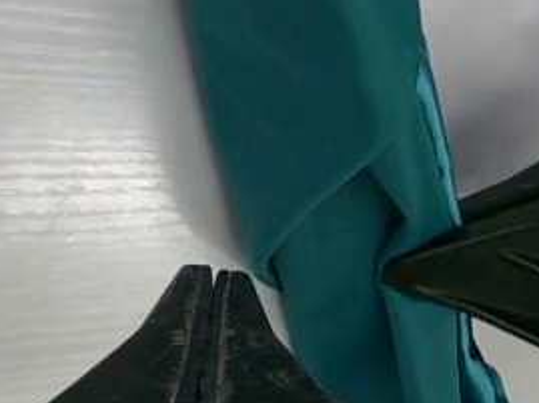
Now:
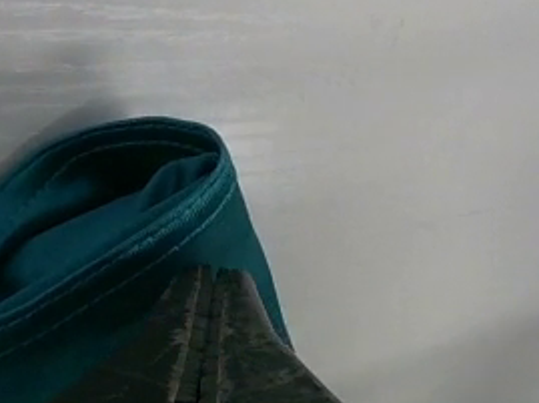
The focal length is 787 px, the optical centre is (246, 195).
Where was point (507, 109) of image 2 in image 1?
out of view
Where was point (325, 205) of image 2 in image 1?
out of view
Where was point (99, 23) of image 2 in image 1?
out of view
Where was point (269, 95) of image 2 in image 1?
out of view
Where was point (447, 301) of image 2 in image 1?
out of view
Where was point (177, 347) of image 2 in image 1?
on the gripper
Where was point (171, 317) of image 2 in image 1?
on the gripper
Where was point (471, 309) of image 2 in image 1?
out of view
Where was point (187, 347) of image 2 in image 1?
on the gripper
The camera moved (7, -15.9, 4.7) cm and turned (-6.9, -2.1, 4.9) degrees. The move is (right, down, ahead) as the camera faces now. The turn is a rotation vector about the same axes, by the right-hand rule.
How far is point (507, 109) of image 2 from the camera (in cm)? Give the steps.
Same point in image 1: out of view, so can't triangulate
Estimated depth ≈ 24.7 cm
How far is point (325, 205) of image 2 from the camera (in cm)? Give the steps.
Same point in image 1: out of view, so can't triangulate
Estimated depth ≈ 21.6 cm
